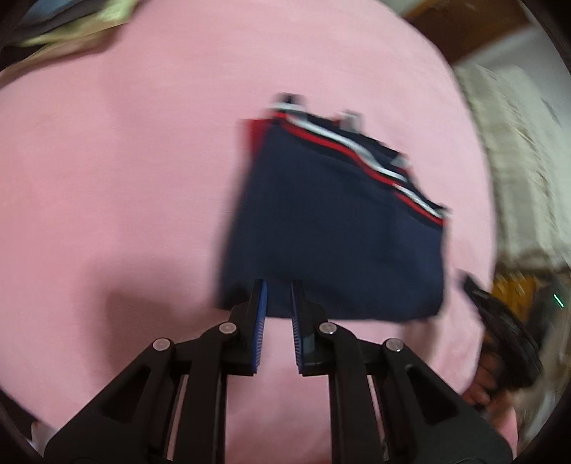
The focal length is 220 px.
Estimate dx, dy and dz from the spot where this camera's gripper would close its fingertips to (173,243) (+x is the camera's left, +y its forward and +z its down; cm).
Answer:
(10.3, 6.3, -2.3)

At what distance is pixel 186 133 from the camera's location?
0.209 m

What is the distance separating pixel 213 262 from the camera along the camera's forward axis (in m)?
0.206

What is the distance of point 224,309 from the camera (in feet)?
0.659

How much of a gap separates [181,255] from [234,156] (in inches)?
4.69

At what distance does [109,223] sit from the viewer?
166 millimetres

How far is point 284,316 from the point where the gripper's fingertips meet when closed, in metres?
0.100

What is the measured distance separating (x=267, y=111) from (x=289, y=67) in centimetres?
11.9

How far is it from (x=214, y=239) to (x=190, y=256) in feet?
0.096

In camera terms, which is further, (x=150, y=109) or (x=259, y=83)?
(x=259, y=83)

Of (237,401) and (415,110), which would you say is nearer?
(237,401)

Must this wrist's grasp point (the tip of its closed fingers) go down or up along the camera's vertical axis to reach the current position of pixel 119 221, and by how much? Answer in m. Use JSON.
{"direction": "up", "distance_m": 0.045}

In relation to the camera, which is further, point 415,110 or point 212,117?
point 415,110

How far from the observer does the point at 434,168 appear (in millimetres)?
416

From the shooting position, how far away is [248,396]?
0.194 m

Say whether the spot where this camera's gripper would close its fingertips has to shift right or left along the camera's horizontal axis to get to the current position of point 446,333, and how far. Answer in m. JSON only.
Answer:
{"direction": "right", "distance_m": 0.387}

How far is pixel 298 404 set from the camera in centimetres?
21.6

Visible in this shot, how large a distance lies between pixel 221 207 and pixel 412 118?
493mm

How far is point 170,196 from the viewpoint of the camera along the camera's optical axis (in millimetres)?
197

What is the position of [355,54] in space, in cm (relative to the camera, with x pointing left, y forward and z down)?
(-17.4, 37.3, -42.1)

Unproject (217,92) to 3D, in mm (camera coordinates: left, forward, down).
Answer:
(81, 230, -176)

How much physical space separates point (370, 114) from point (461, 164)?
0.469m

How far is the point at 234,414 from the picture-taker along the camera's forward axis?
18.3cm

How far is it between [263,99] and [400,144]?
0.281 m

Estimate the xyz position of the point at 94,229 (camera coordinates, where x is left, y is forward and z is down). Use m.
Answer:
(0.184, 0.158, -0.002)

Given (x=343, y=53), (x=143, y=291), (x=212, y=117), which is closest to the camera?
(x=143, y=291)

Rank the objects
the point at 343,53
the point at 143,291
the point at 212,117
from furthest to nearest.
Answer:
the point at 343,53
the point at 212,117
the point at 143,291
